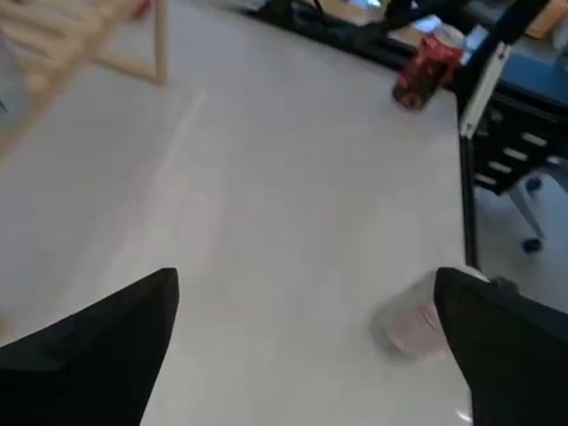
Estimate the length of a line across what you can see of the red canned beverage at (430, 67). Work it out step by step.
Real span ~ 5.7 cm
Edge pixels: (413, 57), (445, 77)
Span in the image = sqrt((445 - 413)**2 + (77 - 57)**2) = 38 px
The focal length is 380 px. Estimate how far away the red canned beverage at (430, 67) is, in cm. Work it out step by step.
Distance from the camera = focal length * real span / span in the image = 380 * 5.7 / 38 = 57.0 cm
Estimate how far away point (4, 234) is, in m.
0.39
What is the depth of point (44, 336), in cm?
6.6
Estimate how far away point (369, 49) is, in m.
0.69
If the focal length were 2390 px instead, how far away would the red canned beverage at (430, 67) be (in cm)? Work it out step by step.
Distance from the camera = focal length * real span / span in the image = 2390 * 5.7 / 38 = 358.5 cm
